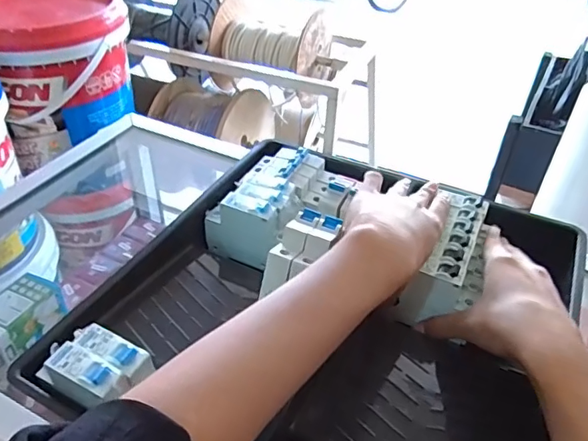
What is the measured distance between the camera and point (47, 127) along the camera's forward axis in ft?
3.26

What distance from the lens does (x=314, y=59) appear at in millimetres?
1439

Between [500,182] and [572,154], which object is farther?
[500,182]

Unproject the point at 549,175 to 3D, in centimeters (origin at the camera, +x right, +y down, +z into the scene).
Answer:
(53.1, -9.4, 105.9)

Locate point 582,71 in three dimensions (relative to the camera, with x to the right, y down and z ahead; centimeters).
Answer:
(91.1, -47.1, 161.5)

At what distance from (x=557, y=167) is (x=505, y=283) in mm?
829

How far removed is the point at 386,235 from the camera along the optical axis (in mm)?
286

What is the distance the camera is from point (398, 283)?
0.28 metres

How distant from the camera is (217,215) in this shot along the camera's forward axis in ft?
1.41

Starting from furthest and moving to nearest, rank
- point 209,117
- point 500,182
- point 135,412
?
point 500,182 > point 209,117 > point 135,412

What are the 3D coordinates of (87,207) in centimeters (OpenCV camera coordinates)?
(-48.5, -3.0, 117.5)

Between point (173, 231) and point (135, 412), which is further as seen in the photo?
point (173, 231)

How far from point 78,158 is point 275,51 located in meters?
0.95

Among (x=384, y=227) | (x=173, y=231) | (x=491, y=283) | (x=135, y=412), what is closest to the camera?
(x=135, y=412)

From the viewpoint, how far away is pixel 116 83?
1068 mm

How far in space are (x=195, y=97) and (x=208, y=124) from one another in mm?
94

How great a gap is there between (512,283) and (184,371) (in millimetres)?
217

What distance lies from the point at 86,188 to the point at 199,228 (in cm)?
80.6

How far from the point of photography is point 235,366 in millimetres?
218

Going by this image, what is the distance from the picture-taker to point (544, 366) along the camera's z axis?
0.881ft

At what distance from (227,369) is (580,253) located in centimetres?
32.0

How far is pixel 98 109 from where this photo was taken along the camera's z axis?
3.469ft

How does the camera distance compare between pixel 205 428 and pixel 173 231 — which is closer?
pixel 205 428
